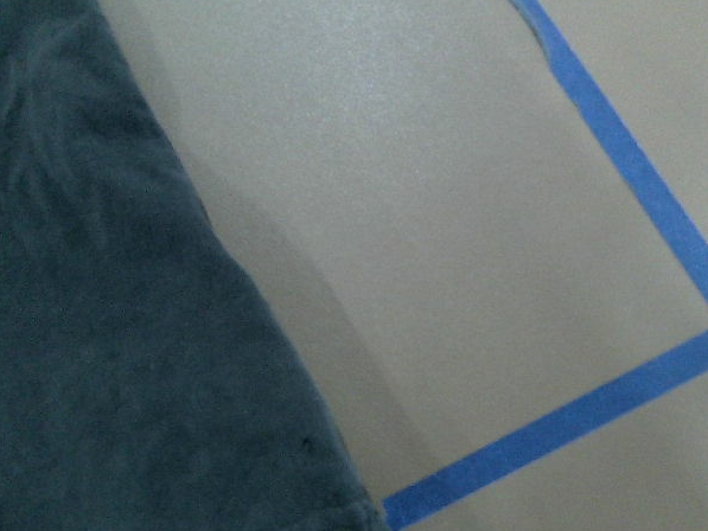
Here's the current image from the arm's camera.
Which of pixel [252, 236] and pixel [605, 488] is at the front, depth-wise?
That would be pixel [605, 488].
Say the depth of pixel [75, 273]. Report lengths in cm.
Estimated at 19.2 centimeters.
Estimate the camera's range to pixel [580, 270]. Report lengths in cm.
17.1 centimeters, roughly.
Report the depth value at pixel [240, 513]. Report lengths in cm.
Pixel [240, 513] sits about 16.5 centimeters away.
Is pixel [129, 480] less than 10 centimeters out from the lens? Answer yes or no.
no
Let me know the depth of pixel [374, 280]. Report lengths in cm.
18.1 centimeters or so.
